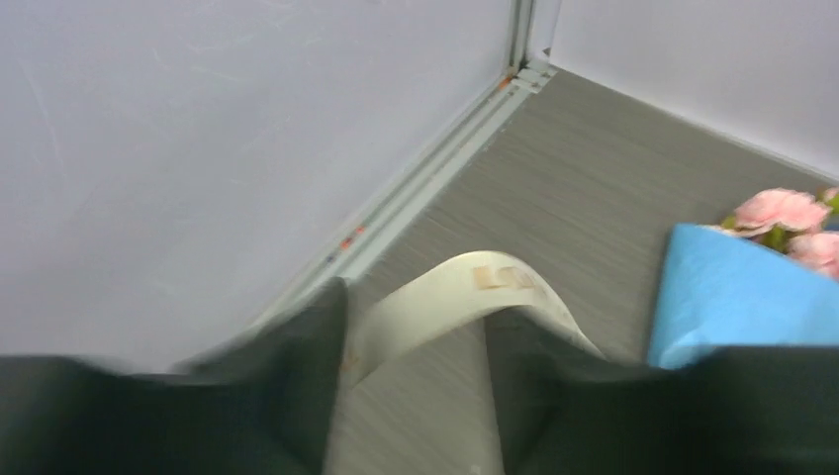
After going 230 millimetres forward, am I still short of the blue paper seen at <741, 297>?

no

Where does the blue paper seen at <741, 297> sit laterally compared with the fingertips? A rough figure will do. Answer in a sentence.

The side-to-side move that centers the gripper on the blue paper seen at <741, 297> is 288 millimetres right.

